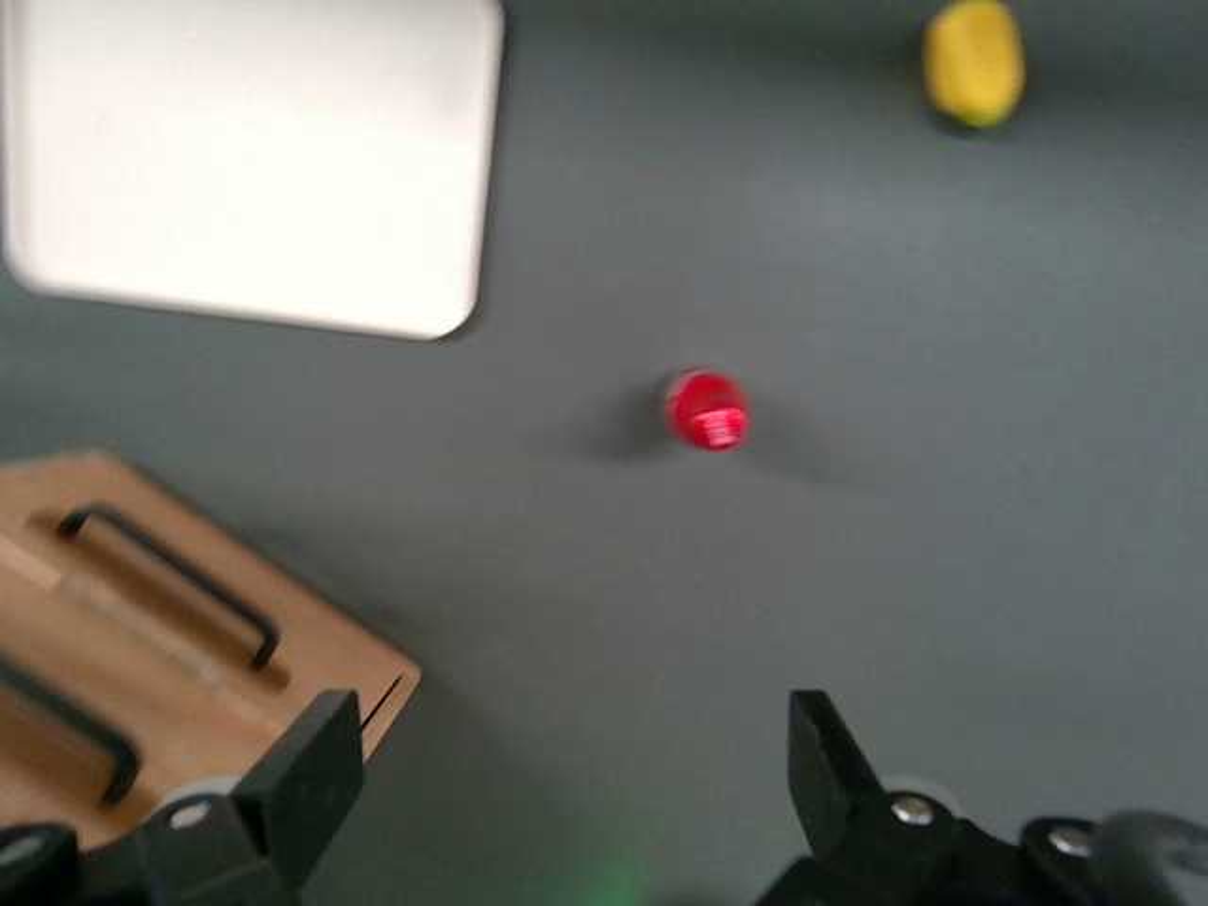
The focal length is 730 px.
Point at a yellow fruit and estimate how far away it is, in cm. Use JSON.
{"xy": [976, 61], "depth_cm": 51.3}
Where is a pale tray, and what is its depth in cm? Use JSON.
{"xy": [248, 151], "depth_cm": 56.9}
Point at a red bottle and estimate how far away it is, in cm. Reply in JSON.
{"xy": [704, 410], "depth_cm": 47.0}
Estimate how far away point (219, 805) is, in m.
0.100
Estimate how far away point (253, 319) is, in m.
0.593
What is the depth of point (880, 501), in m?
0.609
